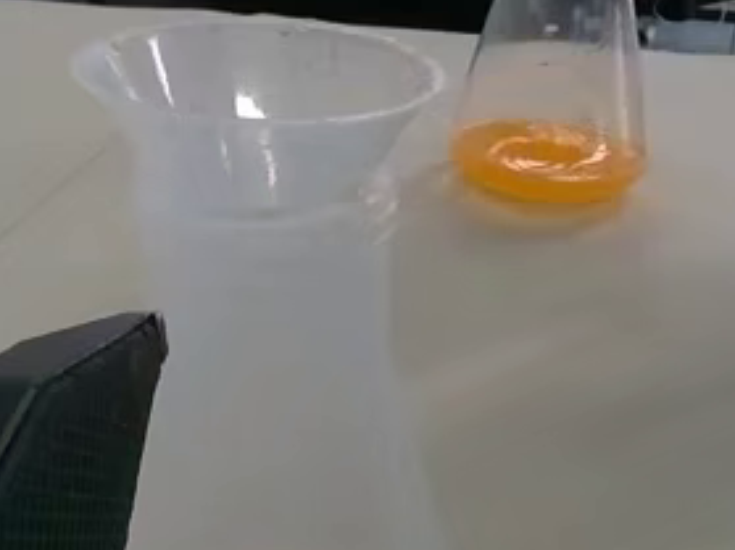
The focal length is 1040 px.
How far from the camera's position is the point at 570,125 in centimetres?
45.5

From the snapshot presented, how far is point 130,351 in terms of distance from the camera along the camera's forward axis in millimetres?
93

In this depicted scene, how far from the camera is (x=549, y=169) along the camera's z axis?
1.495 ft

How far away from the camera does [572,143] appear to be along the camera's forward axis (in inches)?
17.97

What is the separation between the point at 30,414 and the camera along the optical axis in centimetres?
7.2

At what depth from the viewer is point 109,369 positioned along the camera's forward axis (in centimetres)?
8.7

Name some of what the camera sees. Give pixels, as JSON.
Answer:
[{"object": "larger flask", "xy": [554, 64]}]

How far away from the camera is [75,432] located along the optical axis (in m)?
0.078
